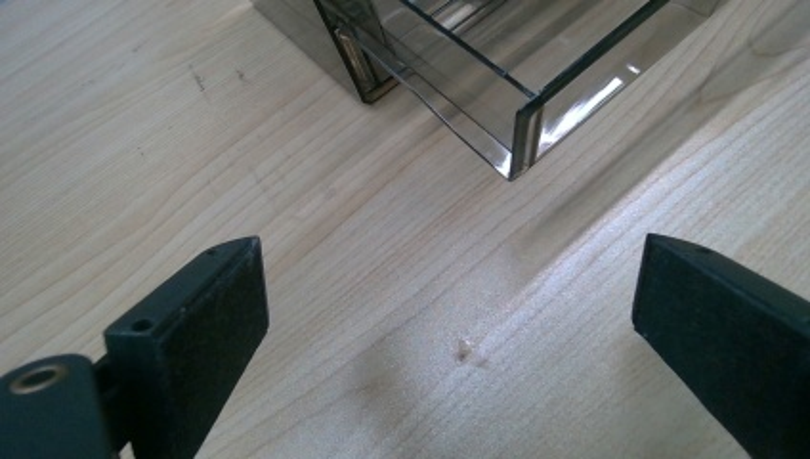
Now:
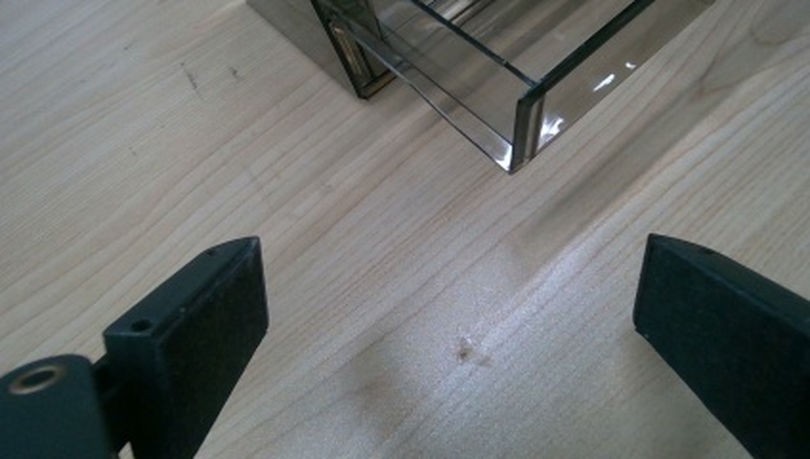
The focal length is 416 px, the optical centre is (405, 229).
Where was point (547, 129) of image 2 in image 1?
[546, 137]
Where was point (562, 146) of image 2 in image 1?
[561, 153]
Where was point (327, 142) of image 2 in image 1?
[331, 146]
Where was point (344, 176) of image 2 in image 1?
[348, 180]
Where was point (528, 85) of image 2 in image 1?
[527, 96]
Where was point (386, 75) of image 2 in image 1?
[390, 81]
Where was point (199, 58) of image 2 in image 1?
[207, 61]
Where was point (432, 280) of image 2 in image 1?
[433, 282]
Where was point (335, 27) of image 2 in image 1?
[341, 34]
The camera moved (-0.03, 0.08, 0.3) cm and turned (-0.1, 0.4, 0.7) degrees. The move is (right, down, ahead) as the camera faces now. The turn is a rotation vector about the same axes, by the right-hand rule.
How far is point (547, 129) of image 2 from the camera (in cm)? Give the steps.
In image 1: (546, 137)
Lens distortion: small
Corrected for the turn = (546, 137) rotated by (0.1, -0.4, -0.7) degrees = (542, 135)
Shift in y = 135 - 129 = 6 px, too small to triangulate
Estimated depth: about 10.0 cm
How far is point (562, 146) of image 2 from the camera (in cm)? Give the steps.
In image 1: (561, 153)
Lens distortion: small
Corrected for the turn = (561, 153) rotated by (0.1, -0.4, -0.7) degrees = (557, 151)
Shift in x = 557 - 562 = -5 px, too small to triangulate
Estimated depth: about 14.1 cm
